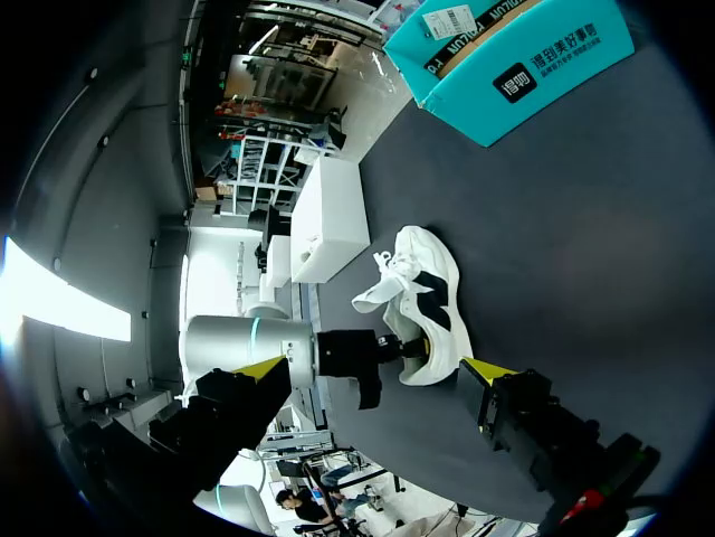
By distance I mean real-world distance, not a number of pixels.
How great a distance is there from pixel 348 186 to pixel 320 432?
216.1cm

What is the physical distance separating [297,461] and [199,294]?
3748 mm

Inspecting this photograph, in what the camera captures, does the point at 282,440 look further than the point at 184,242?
No

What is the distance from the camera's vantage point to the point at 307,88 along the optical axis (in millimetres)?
3917

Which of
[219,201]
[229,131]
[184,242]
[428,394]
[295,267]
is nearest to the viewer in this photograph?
[428,394]

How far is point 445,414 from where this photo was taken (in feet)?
1.267

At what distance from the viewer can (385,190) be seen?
1.924 ft

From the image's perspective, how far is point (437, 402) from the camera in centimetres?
40.6

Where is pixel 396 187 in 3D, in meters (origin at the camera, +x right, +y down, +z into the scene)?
(0.053, -0.218, 0.551)

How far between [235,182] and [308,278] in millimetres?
3740

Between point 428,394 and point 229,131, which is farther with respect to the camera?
point 229,131

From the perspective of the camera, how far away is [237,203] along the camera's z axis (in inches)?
175.29

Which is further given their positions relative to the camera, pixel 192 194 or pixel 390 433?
pixel 192 194

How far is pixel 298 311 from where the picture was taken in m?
1.387

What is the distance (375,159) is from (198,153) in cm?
341.3

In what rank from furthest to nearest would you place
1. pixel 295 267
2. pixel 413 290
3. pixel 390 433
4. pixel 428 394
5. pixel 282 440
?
pixel 282 440, pixel 295 267, pixel 390 433, pixel 428 394, pixel 413 290

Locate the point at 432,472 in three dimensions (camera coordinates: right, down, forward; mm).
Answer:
(133, 449, 383)

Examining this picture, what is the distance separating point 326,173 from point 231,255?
4596mm

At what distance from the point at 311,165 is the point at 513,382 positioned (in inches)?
155.24

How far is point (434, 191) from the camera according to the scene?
441mm

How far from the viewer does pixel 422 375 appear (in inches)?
13.06

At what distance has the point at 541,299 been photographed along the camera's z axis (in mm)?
258

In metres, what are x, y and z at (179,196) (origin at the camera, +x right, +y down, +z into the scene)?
(-3.946, -1.599, 3.315)
